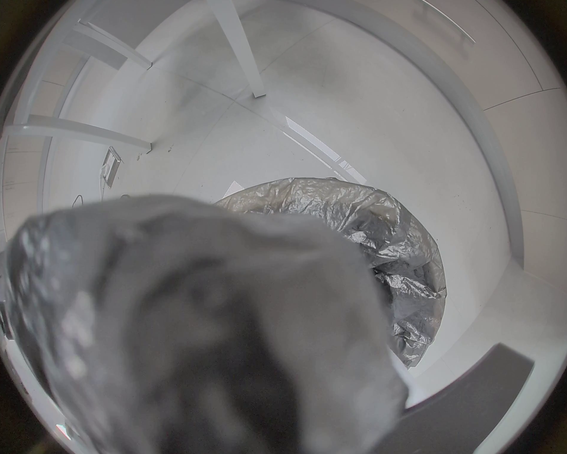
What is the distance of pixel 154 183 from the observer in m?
0.329

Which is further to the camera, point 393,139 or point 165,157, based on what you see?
point 165,157

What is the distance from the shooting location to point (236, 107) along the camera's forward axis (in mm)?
287

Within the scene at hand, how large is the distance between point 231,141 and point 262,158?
0.083m

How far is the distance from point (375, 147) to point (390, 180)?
0.262 feet

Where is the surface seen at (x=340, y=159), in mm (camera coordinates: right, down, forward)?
(118, -139, 294)

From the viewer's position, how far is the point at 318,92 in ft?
0.887

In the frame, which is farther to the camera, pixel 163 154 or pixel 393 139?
pixel 163 154

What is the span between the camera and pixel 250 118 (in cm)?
29.1

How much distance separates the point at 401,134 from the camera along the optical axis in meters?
0.270

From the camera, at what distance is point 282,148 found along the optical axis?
29.8 centimetres

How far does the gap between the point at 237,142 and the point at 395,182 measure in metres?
0.363

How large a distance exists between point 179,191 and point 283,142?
269 mm

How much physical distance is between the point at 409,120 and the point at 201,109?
1.666ft

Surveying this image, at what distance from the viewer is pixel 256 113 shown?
0.288 m

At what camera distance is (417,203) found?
0.965ft

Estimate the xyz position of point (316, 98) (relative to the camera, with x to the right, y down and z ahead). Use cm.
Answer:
(7.3, -28.1, 27.3)

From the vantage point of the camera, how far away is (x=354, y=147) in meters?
0.287

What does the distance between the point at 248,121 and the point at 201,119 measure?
123 millimetres

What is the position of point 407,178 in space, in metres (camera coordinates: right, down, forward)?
(0.285, -0.112, 0.287)
